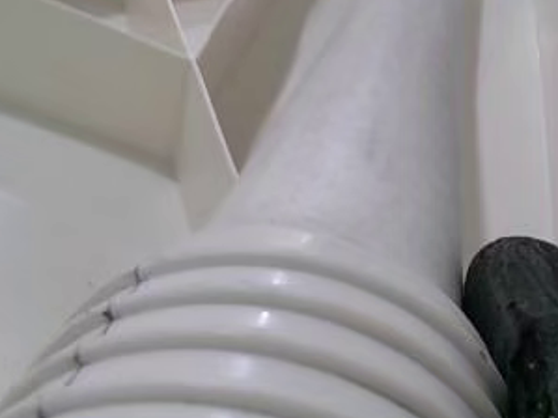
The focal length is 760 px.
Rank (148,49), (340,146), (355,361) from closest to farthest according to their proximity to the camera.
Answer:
1. (355,361)
2. (340,146)
3. (148,49)

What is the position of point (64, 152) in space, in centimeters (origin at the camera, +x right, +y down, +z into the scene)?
(-4.9, -1.3, 18.4)

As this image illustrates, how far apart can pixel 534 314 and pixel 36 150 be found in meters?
0.139

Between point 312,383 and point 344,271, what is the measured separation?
0.010 meters

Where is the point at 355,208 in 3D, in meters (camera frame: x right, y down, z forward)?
(0.009, 0.000, 0.087)

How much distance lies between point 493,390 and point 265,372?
21mm

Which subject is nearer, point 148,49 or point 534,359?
point 534,359

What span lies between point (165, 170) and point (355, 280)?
12.3 centimetres

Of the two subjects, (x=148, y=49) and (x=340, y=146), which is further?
(x=148, y=49)

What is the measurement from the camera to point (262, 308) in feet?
0.224

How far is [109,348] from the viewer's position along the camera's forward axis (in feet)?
0.241

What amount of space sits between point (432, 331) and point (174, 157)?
0.419ft

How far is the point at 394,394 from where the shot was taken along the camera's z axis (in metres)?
0.064

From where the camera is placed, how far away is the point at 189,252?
7.4 cm

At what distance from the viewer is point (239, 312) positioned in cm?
6.9

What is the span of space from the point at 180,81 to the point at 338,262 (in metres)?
0.117

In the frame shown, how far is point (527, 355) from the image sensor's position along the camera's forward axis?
68 millimetres

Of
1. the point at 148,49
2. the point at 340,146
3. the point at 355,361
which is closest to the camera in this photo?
the point at 355,361

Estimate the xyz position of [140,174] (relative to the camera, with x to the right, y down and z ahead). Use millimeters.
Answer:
(-31, -8, 183)

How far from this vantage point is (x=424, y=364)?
6.5 cm

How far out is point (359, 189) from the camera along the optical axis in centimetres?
9.0

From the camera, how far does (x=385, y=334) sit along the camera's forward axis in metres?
0.066
